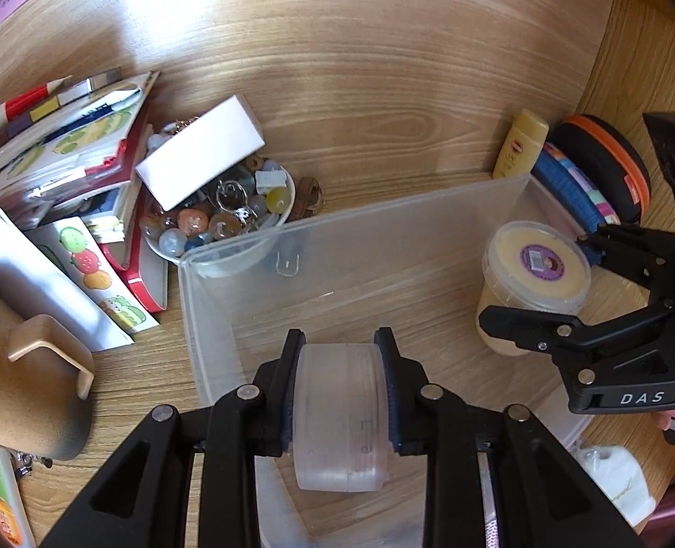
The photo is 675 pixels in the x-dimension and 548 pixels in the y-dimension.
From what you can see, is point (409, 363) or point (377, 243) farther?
point (377, 243)

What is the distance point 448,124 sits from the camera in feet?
0.82

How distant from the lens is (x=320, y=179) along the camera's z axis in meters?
0.26

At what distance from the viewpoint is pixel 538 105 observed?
0.25m

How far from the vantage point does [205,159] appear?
0.447 ft

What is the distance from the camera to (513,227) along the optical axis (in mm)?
149

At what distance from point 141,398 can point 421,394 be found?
0.17 meters

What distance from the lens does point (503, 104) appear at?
0.24 meters

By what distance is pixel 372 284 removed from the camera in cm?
20.9

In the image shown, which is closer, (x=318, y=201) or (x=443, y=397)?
(x=443, y=397)

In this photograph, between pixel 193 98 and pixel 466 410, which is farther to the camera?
pixel 193 98

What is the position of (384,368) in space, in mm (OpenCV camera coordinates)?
(16, 32, 95)

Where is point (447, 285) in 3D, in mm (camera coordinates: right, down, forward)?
(85, 9, 215)

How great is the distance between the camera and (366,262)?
0.628 ft

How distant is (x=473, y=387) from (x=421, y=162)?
225 millimetres

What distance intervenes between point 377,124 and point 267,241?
0.16 m

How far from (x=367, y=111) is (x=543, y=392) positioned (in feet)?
0.88

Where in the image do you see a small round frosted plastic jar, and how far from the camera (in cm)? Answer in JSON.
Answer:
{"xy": [339, 420], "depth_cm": 8.5}

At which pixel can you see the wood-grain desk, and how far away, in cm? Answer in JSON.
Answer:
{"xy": [389, 115], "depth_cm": 22.7}
